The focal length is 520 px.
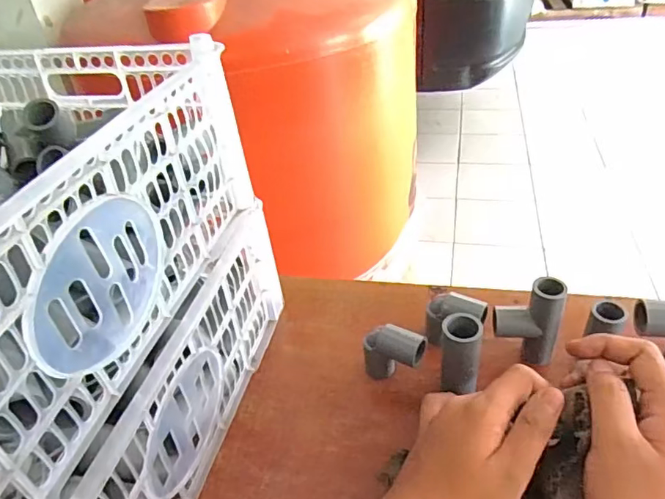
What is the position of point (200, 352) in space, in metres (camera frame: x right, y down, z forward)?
(-0.104, 0.081, 0.409)

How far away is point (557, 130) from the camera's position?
2.399m

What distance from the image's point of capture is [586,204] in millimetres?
1931

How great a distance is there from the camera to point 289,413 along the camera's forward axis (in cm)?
47.4

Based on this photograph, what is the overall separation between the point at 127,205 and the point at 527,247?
1.647 metres

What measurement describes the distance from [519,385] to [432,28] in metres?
1.783

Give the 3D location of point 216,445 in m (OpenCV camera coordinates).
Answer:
(-0.100, 0.170, 0.448)

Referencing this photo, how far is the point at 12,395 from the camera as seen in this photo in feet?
0.798

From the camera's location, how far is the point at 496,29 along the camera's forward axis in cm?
188.3

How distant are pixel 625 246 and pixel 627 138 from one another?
2.435ft

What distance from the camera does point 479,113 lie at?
2.618 m

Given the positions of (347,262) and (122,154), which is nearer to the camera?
(122,154)

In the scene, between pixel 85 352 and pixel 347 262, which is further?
pixel 347 262

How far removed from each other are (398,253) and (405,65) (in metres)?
0.420

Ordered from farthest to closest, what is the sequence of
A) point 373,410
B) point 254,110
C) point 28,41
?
point 28,41, point 254,110, point 373,410

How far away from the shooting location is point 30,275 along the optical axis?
252 mm

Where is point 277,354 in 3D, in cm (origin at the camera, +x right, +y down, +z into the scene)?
(-5.7, 10.9, 53.3)

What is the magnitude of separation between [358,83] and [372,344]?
24.30 inches

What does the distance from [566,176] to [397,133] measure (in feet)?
4.048

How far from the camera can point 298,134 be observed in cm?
91.5

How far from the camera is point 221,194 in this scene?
43.8 centimetres

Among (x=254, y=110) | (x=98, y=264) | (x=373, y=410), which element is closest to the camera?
(x=98, y=264)
